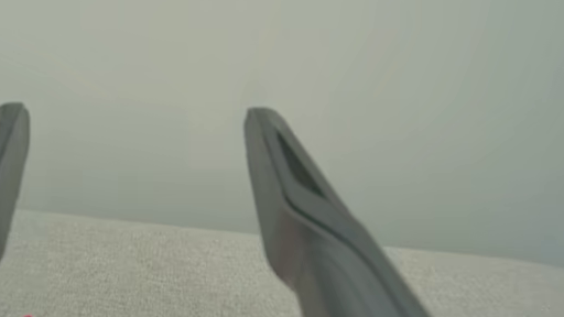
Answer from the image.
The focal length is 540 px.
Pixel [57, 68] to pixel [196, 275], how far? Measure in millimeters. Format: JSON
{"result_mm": 322}
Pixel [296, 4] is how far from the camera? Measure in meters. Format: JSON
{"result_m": 0.584}
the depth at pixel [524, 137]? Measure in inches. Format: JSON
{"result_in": 26.4}
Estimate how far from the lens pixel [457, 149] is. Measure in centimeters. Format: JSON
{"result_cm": 67.1}
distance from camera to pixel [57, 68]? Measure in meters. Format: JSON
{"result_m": 0.595}
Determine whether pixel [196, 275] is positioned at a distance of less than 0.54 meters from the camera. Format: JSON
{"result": true}
